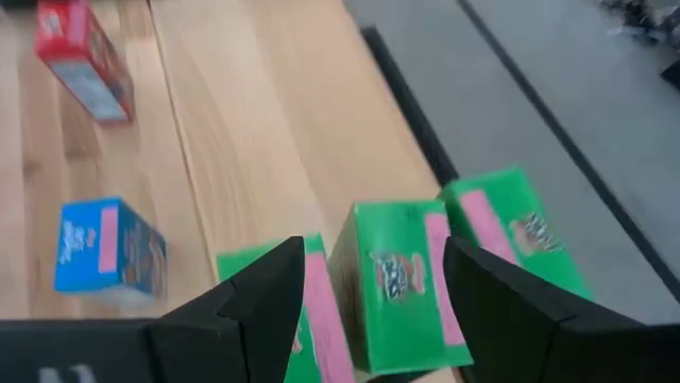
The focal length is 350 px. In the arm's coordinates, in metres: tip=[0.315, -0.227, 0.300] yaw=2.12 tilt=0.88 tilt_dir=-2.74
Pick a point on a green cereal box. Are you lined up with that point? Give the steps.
Green cereal box: at (494, 206)
Where the gripper would land if lowered vertically: (356, 280)
Gap right in the picture: about 0.065 m
Gap up in the picture: about 0.035 m
Picture right, in the arm's axes = (cos(yaw), sin(yaw)) = (cos(2.12), sin(2.12)) = (-0.522, 0.853)
Picture up, in the arm's axes = (-sin(yaw), cos(yaw)) = (-0.853, -0.522)
Move = gap right * picture right + gap up * picture up = 0.065 * (-0.522, 0.853) + 0.035 * (-0.853, -0.522) = (-0.064, 0.037) m
New position = tip + move = (0.315, -0.227) + (-0.064, 0.037) = (0.251, -0.190) m
Length of the move = sqrt((-0.064)^2 + 0.037^2) = 0.074 m
Lined up (within 0.02 m)? 0.074 >= 0.02, so no
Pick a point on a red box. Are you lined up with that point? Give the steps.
Red box: at (74, 48)
Where the gripper would land if lowered vertically: (356, 280)
Gap right in the picture: about -0.257 m
Gap up in the picture: about 0.256 m
Picture right, in the arm's axes = (cos(yaw), sin(yaw)) = (cos(2.12), sin(2.12)) = (-0.522, 0.853)
Picture up, in the arm's axes = (-sin(yaw), cos(yaw)) = (-0.853, -0.522)
Move = gap right * picture right + gap up * picture up = -0.257 * (-0.522, 0.853) + 0.256 * (-0.853, -0.522) = (-0.084, -0.353) m
New position = tip + move = (0.315, -0.227) + (-0.084, -0.353) = (0.231, -0.580) m
Length of the move = sqrt((-0.084)^2 + (-0.353)^2) = 0.363 m
Lined up (within 0.02 m)? 0.363 >= 0.02, so no
